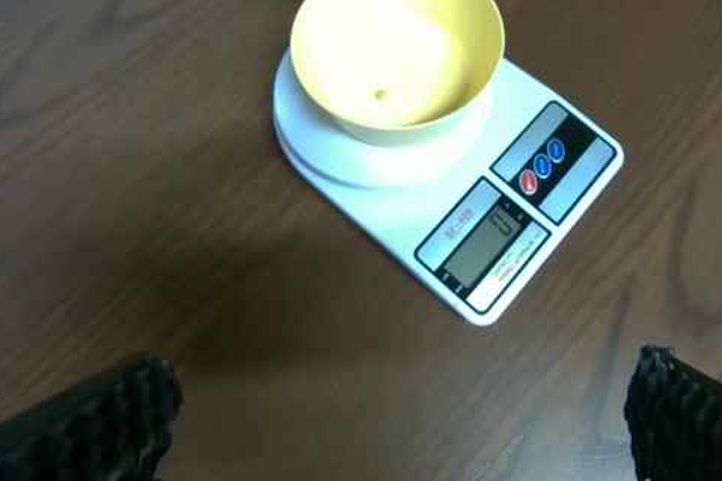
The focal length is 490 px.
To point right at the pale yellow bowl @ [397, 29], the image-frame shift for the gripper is up.
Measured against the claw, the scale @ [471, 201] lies right.
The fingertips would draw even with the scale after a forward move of 20 centimetres.
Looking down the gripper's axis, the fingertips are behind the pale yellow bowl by 26 centimetres.
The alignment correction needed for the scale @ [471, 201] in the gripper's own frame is 4 centimetres right and 6 centimetres down.
